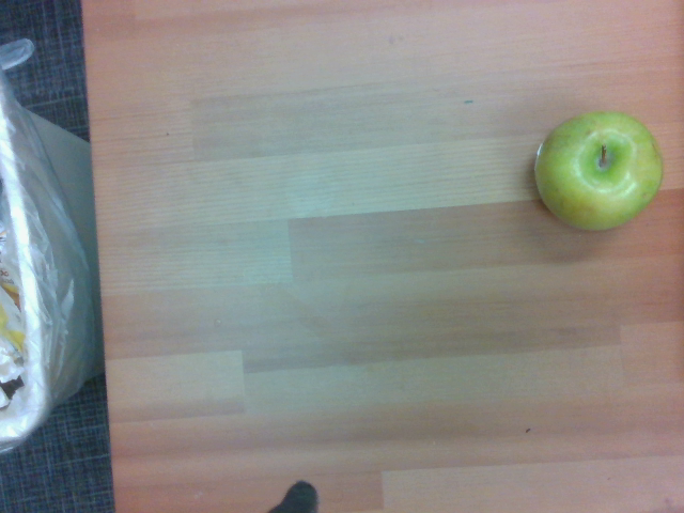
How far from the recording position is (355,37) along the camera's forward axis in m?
0.427

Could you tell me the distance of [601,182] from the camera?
370 mm

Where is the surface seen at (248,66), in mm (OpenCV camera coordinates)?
(-63, -121, 429)

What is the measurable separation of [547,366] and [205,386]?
8.68 inches

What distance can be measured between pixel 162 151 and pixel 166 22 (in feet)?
0.279

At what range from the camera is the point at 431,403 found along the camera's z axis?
0.418m

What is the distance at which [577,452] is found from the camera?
413mm

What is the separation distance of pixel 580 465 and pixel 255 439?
0.679 ft

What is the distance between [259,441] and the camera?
421 mm

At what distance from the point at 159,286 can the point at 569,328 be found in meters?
0.266

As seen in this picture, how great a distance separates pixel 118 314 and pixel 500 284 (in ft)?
0.821

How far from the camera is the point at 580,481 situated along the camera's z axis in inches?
16.25

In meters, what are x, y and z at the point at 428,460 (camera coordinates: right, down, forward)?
(0.054, 0.134, 0.417)

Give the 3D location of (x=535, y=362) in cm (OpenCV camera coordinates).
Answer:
(12.3, 7.2, 41.6)

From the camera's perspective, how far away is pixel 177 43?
0.431 metres

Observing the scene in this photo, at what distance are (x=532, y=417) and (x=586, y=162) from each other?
16.3 centimetres

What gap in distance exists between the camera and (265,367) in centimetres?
42.3

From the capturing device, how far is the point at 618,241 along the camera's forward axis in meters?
0.417
